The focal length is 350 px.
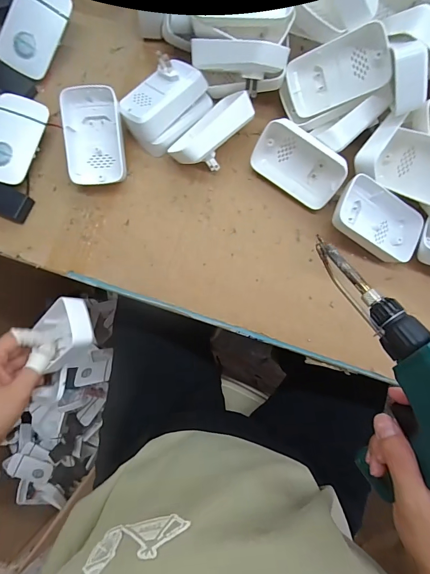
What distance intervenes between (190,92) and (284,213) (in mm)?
164

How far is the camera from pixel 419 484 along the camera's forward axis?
0.235 m

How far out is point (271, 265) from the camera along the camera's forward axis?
0.380 meters

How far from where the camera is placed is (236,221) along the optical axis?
0.390m

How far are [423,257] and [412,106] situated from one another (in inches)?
5.72

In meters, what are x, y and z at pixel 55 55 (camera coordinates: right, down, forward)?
(-0.186, -0.270, 0.405)

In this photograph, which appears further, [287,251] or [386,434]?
[287,251]

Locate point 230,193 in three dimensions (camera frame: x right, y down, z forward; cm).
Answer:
(1.7, -10.6, 39.5)

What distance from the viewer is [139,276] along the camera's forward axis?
0.377 meters

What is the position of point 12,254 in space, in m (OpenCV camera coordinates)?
(-0.220, -0.035, 0.379)

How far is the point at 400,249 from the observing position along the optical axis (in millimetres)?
372

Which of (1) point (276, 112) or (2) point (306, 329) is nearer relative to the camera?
(2) point (306, 329)

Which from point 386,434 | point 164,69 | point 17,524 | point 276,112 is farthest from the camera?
point 17,524

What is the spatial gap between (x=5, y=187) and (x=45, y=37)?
0.589 ft

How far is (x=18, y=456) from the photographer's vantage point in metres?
0.830

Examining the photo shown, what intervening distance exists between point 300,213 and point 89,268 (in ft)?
0.789

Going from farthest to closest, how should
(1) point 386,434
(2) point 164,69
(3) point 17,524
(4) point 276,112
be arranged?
(3) point 17,524 → (4) point 276,112 → (2) point 164,69 → (1) point 386,434

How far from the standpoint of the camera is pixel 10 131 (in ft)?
1.241

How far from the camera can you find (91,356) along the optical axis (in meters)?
0.868

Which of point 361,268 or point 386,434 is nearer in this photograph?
point 386,434

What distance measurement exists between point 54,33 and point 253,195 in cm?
29.2

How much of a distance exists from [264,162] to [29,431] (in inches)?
35.45

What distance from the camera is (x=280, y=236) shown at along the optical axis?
38.6 cm
